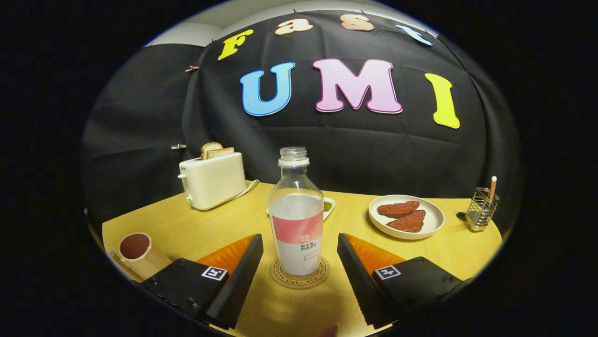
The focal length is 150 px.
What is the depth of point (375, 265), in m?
0.078
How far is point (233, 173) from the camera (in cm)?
48.5
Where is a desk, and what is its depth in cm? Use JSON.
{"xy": [219, 230], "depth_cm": 30.6}
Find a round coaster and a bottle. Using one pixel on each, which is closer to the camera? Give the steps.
Round coaster: at (300, 281), depth ≈ 14.4 cm
Bottle: at (295, 213), depth ≈ 12.3 cm
Depths: 12.3 < 14.4
Closer to the camera: bottle
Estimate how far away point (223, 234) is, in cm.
28.8
